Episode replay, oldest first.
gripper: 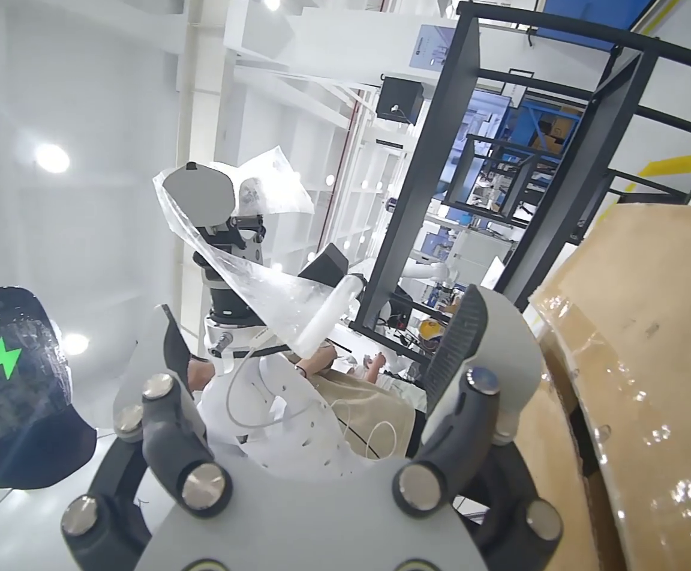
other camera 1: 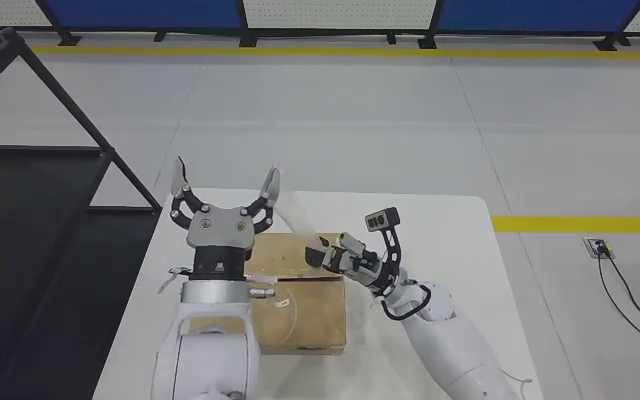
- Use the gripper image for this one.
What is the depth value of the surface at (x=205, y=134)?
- 3.02 metres
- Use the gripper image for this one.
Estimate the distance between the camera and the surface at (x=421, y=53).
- 2.89 metres
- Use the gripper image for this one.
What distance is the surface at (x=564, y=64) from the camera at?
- 2.72 metres
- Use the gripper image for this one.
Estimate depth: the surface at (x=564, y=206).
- 0.61 metres
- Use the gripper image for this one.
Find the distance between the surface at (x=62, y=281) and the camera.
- 2.79 metres
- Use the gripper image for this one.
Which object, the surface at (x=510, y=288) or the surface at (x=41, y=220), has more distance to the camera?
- The surface at (x=41, y=220)
